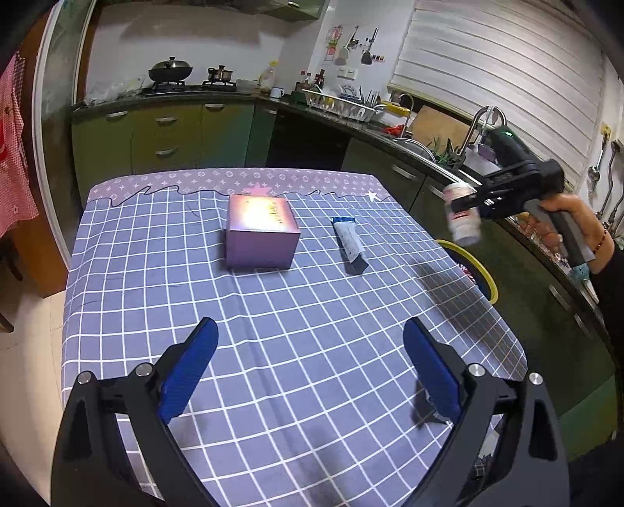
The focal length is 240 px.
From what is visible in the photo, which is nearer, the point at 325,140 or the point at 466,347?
the point at 466,347

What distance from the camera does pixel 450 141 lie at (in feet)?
3.201

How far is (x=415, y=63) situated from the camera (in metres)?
1.094

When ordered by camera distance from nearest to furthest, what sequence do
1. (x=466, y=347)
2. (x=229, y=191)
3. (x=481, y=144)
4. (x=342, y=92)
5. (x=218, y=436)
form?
1. (x=218, y=436)
2. (x=466, y=347)
3. (x=229, y=191)
4. (x=481, y=144)
5. (x=342, y=92)

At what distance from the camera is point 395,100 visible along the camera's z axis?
1.351 m

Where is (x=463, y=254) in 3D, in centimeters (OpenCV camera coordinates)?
(43.8, -0.2, 58.7)

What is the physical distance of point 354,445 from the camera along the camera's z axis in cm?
14.6

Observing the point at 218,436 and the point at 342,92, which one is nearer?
the point at 218,436

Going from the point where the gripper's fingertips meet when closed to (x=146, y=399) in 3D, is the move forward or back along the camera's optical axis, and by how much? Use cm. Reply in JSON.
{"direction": "back", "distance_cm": 7.9}

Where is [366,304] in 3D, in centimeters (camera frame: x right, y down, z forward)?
(6.6, 5.8, 27.4)

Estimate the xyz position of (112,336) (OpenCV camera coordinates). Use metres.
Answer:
(-0.181, 0.074, 0.154)

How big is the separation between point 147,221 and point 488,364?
51.6cm

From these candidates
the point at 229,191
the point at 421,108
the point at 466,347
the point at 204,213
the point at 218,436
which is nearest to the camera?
the point at 218,436

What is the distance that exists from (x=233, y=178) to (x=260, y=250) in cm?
20.7

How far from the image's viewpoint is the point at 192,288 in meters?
0.226

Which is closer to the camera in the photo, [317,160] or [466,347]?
[466,347]

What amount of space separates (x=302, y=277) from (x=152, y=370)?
0.223m

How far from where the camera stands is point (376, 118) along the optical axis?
1.400 metres

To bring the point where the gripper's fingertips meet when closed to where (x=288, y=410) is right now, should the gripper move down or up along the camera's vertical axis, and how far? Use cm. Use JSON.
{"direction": "down", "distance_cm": 8.8}

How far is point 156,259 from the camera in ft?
0.784

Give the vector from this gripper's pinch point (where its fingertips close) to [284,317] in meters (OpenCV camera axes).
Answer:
(-0.025, 0.027, 0.102)

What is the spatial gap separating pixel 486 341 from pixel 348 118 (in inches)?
54.47

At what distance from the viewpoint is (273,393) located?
0.170m

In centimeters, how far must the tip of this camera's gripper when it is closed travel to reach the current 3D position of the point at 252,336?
10.0

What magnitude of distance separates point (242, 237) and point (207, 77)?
2029 millimetres

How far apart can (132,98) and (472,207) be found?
1642 mm

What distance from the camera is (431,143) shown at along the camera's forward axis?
1.123m
